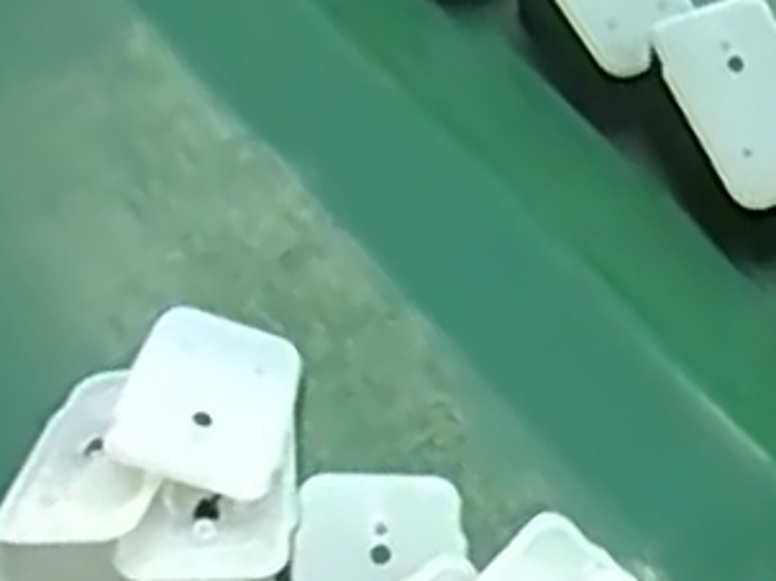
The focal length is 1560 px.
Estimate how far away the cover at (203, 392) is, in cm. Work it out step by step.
Endpoints: (128, 374), (292, 431)
Actual size ≈ 4.8 cm
Apparent size = √((292 - 128)² + (431 - 374)²) = 174 px
Depth = focal length · actual size / apparent size = 1560 · 4.8 / 174 = 43.0 cm
